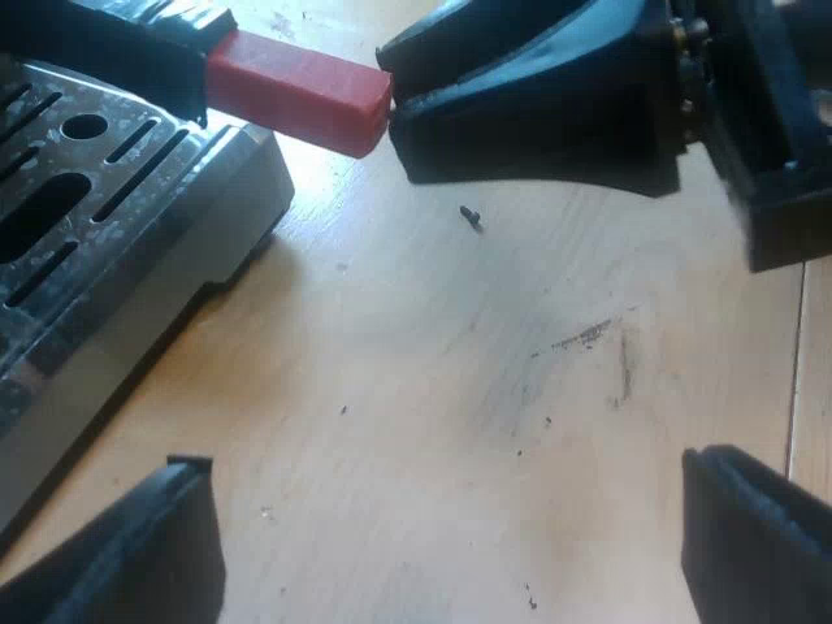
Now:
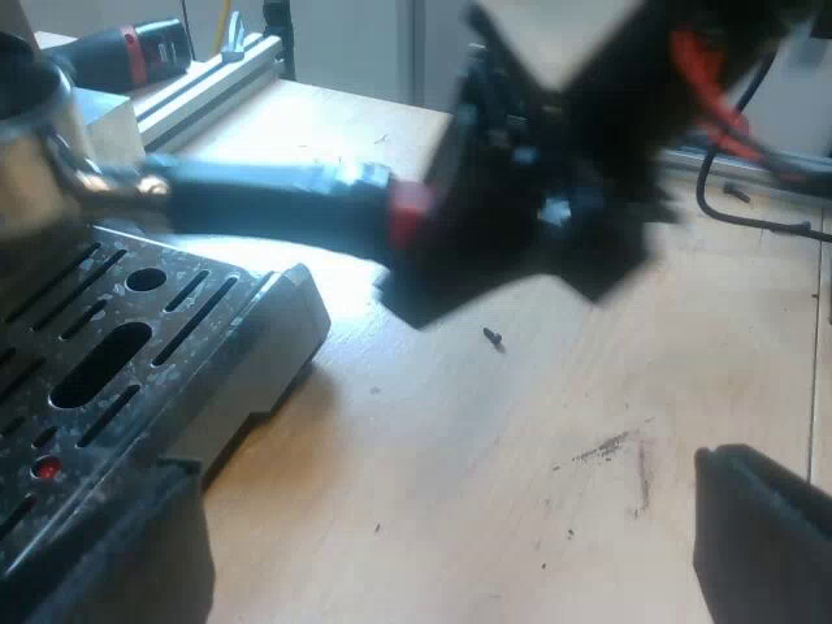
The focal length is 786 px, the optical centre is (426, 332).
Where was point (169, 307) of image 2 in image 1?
[111, 158]
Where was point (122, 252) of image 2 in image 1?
[57, 95]
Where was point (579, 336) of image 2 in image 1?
[562, 218]
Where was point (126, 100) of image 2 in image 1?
out of view
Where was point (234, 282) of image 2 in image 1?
[185, 135]
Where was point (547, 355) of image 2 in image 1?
[528, 238]
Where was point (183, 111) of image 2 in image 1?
out of view
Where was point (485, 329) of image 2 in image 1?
[462, 207]
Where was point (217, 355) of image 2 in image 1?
[167, 214]
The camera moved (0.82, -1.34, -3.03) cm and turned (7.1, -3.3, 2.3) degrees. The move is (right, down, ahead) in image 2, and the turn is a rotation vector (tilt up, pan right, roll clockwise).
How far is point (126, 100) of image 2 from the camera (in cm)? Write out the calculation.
Same point in image 1: out of view, so can't triangulate
Depth by eye: about 48.7 cm
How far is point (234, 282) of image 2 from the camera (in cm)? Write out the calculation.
Same point in image 1: (185, 135)
Lens distortion: small
Without the rotation = (185, 135) rotated by (-7.1, 3.3, -2.3) degrees = (233, 247)
Shift in y = 247 - 282 = -35 px
Pixels from centre = 247 - 332 = -85 px
Depth = (focal length * move down - pixels from centre * move ahead) / shift = (786 * (-1.34) - (-85) * (-3.03)) / (-35) = (-1053.24 - 257.55) / (-35) = -1310.79 / (-35) = 37.5 cm
